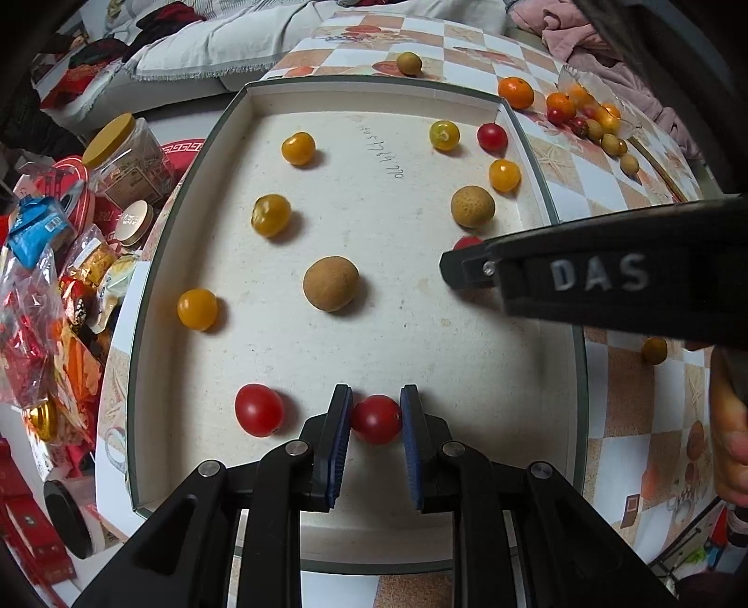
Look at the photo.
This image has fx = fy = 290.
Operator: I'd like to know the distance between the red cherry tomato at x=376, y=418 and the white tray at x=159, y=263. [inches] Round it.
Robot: 5 in
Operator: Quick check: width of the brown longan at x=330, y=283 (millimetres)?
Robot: 26 mm
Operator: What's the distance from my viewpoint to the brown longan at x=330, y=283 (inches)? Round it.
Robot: 5 in
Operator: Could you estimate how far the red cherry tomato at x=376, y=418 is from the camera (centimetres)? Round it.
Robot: 11 cm
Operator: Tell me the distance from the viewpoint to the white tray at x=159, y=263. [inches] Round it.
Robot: 4 in
